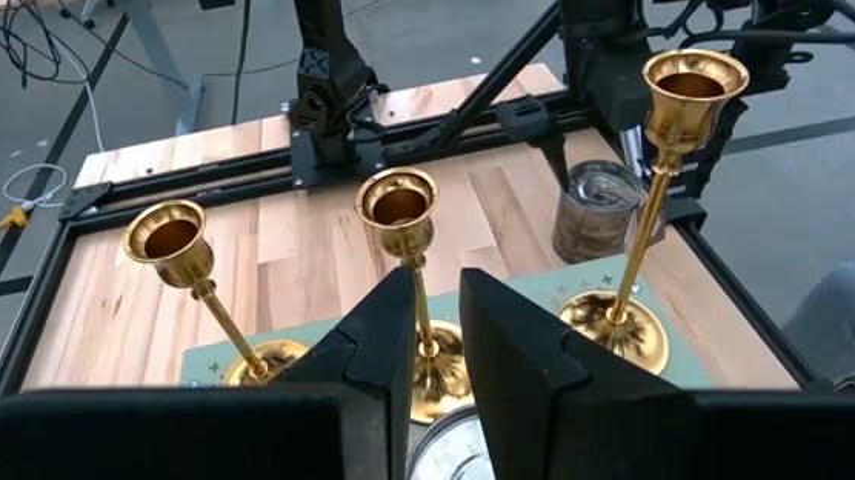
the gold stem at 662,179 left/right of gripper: Right.
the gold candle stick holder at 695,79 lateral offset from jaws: Right 9.9 centimeters.
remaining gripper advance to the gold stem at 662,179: 10.1 centimeters.
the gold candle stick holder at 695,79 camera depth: 18.0 centimeters.
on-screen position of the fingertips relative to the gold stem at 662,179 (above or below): Below.
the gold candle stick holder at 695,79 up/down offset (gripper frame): Up 3.8 centimeters.
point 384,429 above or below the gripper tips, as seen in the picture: Below.
